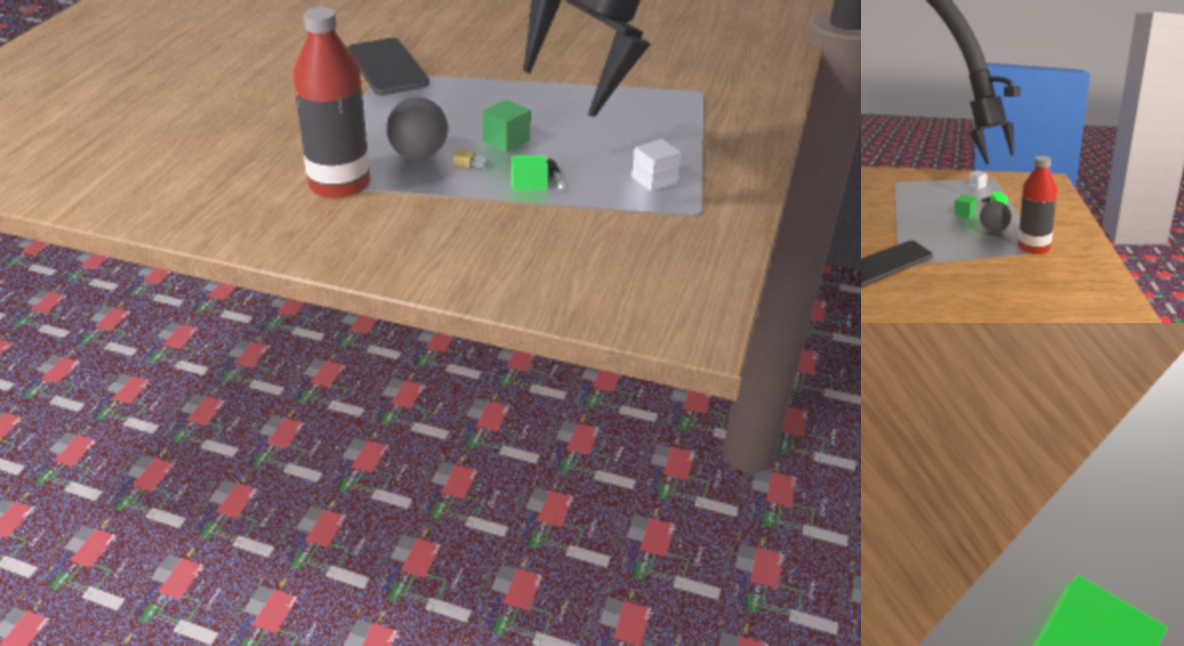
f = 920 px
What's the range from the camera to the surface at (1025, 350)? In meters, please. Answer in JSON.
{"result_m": 0.273}
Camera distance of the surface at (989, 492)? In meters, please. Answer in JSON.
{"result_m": 0.264}
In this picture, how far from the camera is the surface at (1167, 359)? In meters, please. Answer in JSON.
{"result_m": 0.274}
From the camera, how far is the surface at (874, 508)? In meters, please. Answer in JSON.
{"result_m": 0.262}
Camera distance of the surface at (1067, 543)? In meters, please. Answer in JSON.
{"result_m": 0.260}
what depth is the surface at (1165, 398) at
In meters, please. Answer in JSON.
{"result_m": 0.269}
